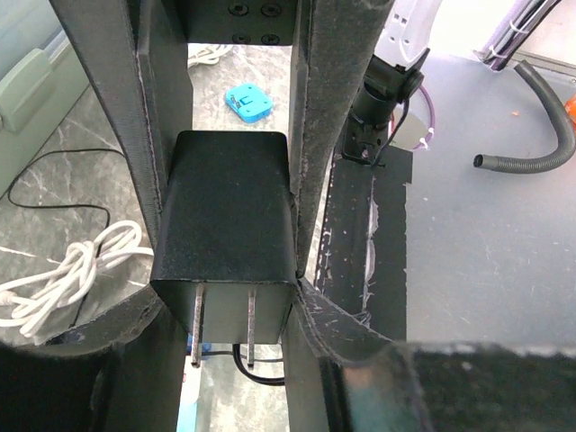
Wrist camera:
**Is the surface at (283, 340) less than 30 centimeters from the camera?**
yes

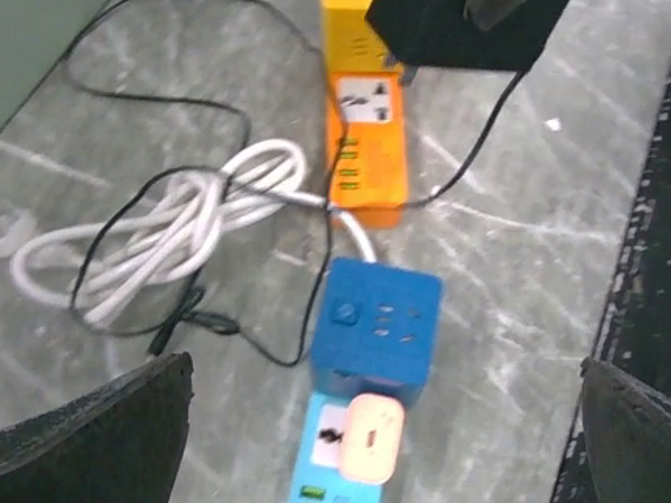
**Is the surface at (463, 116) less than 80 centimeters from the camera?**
yes

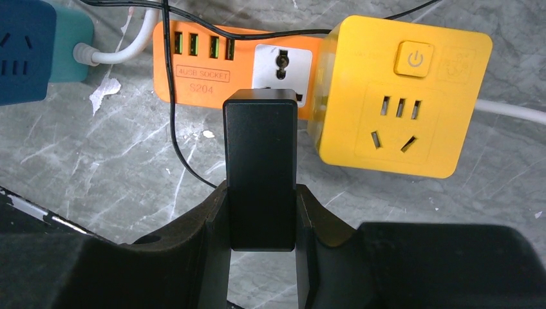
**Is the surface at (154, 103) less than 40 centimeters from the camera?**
yes

